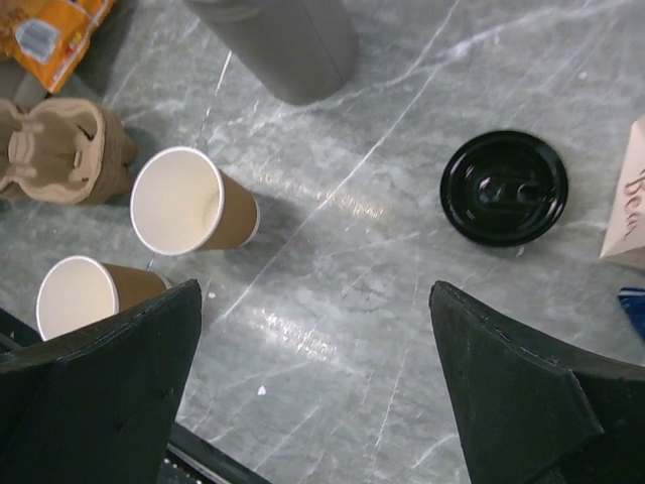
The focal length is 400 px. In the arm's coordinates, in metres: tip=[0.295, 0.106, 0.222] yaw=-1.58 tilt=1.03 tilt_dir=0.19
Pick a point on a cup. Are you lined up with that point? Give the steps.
Cup: pixel (186, 207)
Going straight down, the gripper lands at: (399, 289)
Error right in the image ≈ -0.197 m
Error up in the image ≈ 0.077 m
Image right, in the arm's axes = (cos(yaw), sin(yaw)) = (cos(-1.58), sin(-1.58)) = (-0.009, -1.000)
Image up, in the arm's axes = (-sin(yaw), cos(yaw)) = (1.000, -0.009)
Move = error right × image right + error up × image up = -0.197 × (-0.009, -1.000) + 0.077 × (1.000, -0.009) = (0.079, 0.196) m
Target = tip + move = (0.295, 0.106) + (0.079, 0.196) = (0.374, 0.302) m
Length of the move = √(0.079² + 0.196²) = 0.211 m
Lined up (within 0.02 m)? 0.211 ≥ 0.02, so no
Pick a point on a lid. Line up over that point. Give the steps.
Lid: pixel (505, 186)
Going straight down, the gripper lands at: (399, 289)
Error right in the image ≈ 0.088 m
Error up in the image ≈ 0.082 m
Image right, in the arm's axes = (cos(yaw), sin(yaw)) = (cos(-1.58), sin(-1.58)) = (-0.009, -1.000)
Image up, in the arm's axes = (-sin(yaw), cos(yaw)) = (1.000, -0.009)
Move = error right × image right + error up × image up = 0.088 × (-0.009, -1.000) + 0.082 × (1.000, -0.009) = (0.081, -0.089) m
Target = tip + move = (0.295, 0.106) + (0.081, -0.089) = (0.376, 0.017) m
Length of the move = √(0.081² + (-0.089)²) = 0.120 m
Lined up to begin with (within 0.02 m)? 0.120 ≥ 0.02, so no
